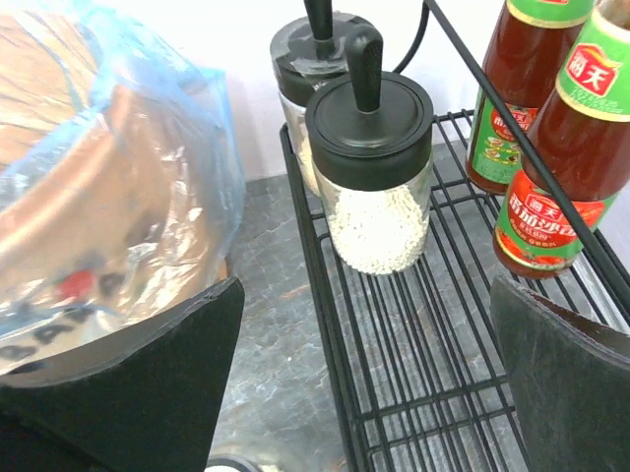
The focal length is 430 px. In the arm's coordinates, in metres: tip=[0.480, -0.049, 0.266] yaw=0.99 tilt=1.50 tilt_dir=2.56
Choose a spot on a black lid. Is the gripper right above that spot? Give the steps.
Black lid: at (369, 110)
Where the gripper would land: (385, 428)
Gap right in the picture ≈ 0.003 m
Gap up in the picture ≈ 0.089 m
Picture right, in the arm's axes = (cos(yaw), sin(yaw)) = (cos(0.99), sin(0.99)) = (0.549, 0.836)
Picture up, in the arm's axes = (-sin(yaw), cos(yaw)) = (-0.836, 0.549)
Move = gap right * picture right + gap up * picture up = 0.003 * (0.549, 0.836) + 0.089 * (-0.836, 0.549) = (-0.073, 0.051) m
Goal = tip + move = (0.480, -0.049) + (-0.073, 0.051) = (0.407, 0.002) m
Distance to move = sqrt((-0.073)^2 + 0.051^2) = 0.089 m
Lined up (within 0.02 m)? 0.089 >= 0.02, so no
